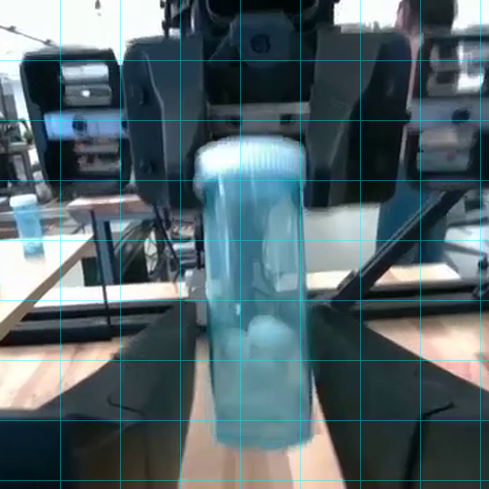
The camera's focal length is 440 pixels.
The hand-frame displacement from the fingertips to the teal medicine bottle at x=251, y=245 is zero centimetres to the left, two centimetres up and zero centimetres back.
